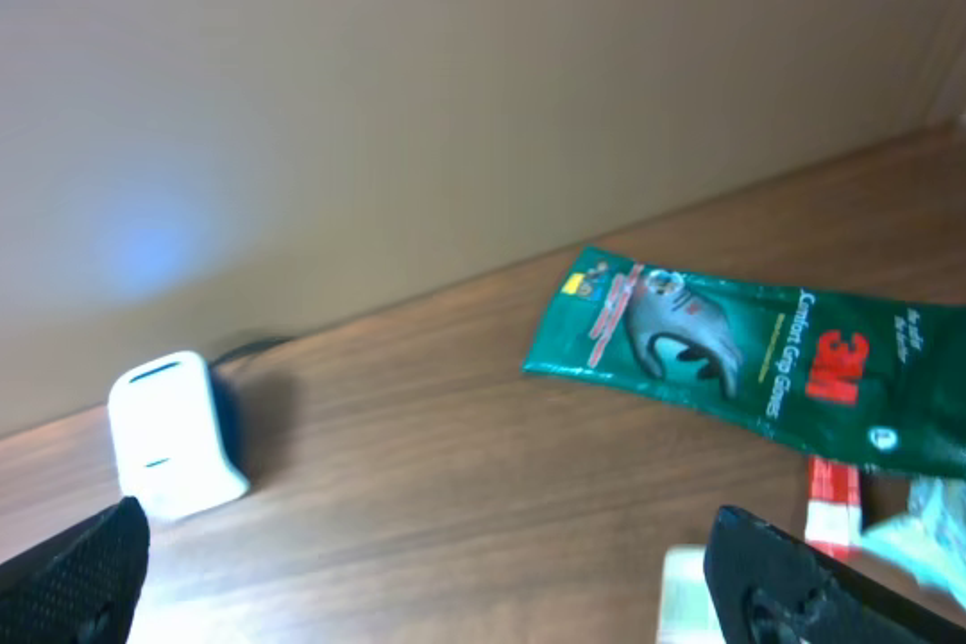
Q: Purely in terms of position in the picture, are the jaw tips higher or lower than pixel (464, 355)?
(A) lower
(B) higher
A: (A) lower
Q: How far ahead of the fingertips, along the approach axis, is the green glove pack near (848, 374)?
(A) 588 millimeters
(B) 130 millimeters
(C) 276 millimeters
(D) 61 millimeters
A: (C) 276 millimeters
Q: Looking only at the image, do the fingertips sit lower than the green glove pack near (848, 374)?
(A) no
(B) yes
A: (B) yes
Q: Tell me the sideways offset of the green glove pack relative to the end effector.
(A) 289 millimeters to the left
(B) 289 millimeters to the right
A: (B) 289 millimeters to the right
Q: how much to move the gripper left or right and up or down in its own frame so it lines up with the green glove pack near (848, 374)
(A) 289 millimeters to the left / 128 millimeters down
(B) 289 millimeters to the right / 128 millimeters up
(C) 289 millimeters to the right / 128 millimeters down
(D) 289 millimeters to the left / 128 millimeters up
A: (C) 289 millimeters to the right / 128 millimeters down
